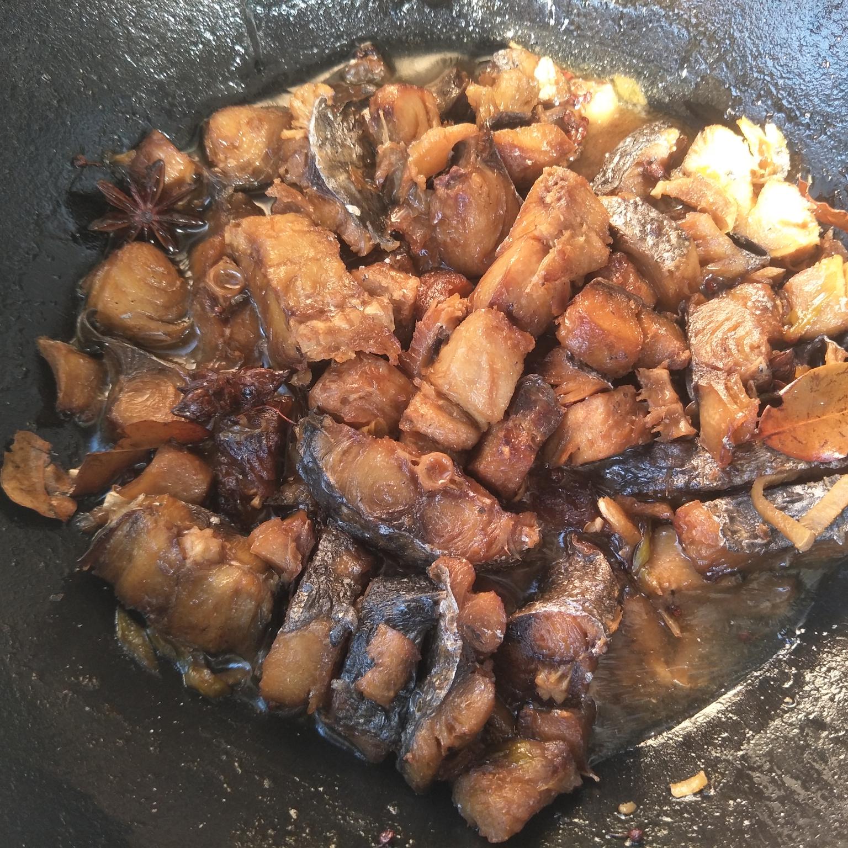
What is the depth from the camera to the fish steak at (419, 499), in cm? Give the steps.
Edge pixels: (297, 463), (539, 542)
Real span across the view ≈ 6.7 cm
Apparent span = sqrt((539 - 297)^2 + (542 - 463)^2) = 255 px
Focal length ≈ 780 px
Depth = focal length * real span / apparent span = 780 * 6.7 / 255 = 20.5 cm
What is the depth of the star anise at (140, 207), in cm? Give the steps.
Edge pixels: (90, 224), (205, 223)
Real span across the view ≈ 3.8 cm
Apparent span = sqrt((205 - 90)^2 + (224 - 223)^2) = 115 px
Depth = focal length * real span / apparent span = 780 * 3.8 / 115 = 25.8 cm
